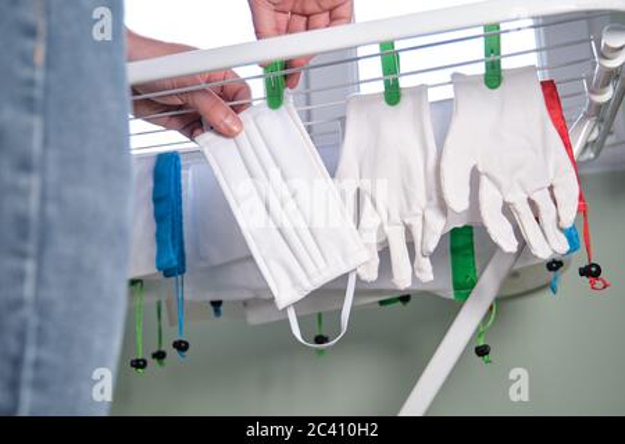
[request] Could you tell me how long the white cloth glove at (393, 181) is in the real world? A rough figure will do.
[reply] About 0.2 m, I think.
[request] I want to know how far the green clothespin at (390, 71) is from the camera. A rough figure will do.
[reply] That's 1.2 m.
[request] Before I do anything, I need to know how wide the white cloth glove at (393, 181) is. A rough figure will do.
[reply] Probably around 0.1 m.
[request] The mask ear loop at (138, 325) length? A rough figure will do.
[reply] 0.1 m.
